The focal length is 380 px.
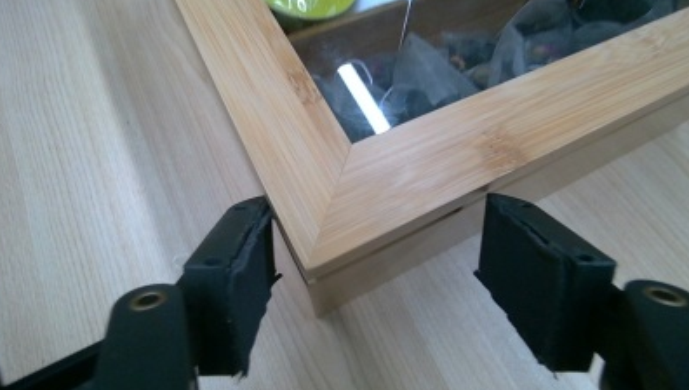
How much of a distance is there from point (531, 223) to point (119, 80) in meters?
0.22

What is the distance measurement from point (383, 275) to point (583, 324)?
0.09 metres

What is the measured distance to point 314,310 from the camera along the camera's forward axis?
155 millimetres

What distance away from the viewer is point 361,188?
0.278 ft

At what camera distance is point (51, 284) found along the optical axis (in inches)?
6.54

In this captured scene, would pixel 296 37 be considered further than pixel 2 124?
No

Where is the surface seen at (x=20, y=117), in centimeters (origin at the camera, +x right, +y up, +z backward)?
(-17.2, 4.1, -19.9)

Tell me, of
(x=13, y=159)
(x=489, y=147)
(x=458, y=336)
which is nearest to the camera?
(x=489, y=147)

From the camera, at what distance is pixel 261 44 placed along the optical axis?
0.10 meters

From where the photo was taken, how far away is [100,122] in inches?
7.85

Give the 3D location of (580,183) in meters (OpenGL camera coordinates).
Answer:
(0.123, 0.006, -0.196)

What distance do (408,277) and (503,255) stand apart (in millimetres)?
90

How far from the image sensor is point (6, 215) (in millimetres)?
178

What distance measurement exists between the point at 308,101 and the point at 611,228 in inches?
6.85

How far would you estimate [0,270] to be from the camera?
16.8 centimetres

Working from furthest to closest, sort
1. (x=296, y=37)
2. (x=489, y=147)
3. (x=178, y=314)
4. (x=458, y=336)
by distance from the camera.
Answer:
1. (x=458, y=336)
2. (x=296, y=37)
3. (x=489, y=147)
4. (x=178, y=314)

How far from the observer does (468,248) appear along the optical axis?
0.18 m

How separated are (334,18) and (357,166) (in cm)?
9.1

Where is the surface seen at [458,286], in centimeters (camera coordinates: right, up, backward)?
(5.2, -4.2, -17.2)

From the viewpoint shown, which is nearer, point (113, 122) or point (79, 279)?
point (79, 279)

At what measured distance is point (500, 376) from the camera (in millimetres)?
158

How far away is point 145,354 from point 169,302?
0.01 meters
